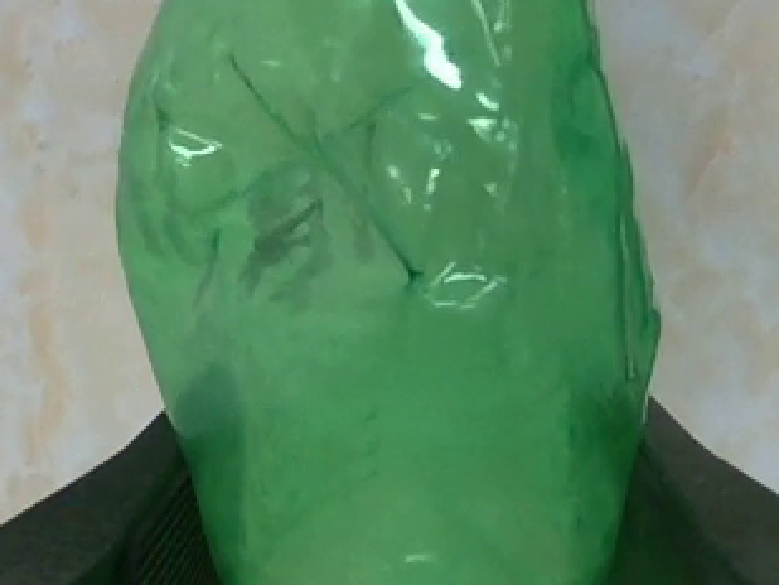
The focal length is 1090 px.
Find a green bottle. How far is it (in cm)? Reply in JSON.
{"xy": [381, 250], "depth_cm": 9.2}
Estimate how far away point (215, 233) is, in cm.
9.8
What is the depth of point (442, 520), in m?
0.099
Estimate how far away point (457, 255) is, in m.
0.092
